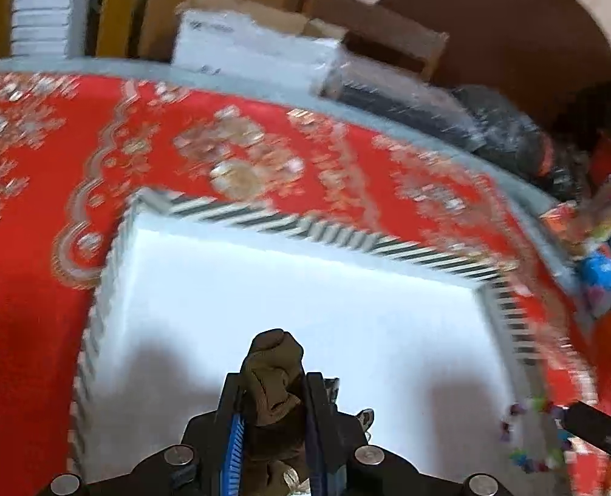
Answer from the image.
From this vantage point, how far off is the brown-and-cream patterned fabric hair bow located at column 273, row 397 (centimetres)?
11 cm
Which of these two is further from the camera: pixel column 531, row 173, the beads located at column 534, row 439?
pixel column 531, row 173
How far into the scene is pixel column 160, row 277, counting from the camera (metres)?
0.23 m
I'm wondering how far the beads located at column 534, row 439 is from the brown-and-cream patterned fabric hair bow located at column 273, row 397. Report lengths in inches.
11 in
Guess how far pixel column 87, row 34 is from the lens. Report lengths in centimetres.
85 cm
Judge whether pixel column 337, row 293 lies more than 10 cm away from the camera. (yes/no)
yes
